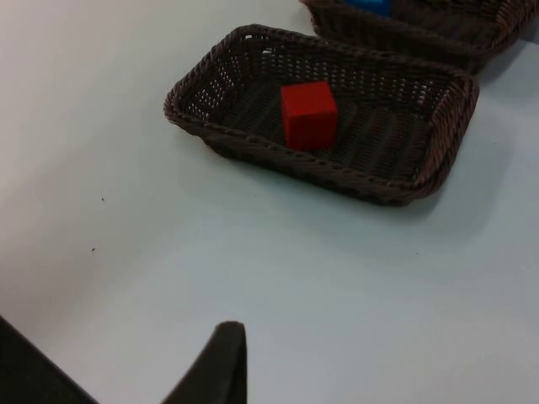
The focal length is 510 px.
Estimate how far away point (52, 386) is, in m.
0.40
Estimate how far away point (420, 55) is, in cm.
60.8
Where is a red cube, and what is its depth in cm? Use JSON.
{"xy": [309, 107], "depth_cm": 51.1}
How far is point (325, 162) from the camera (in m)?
0.47
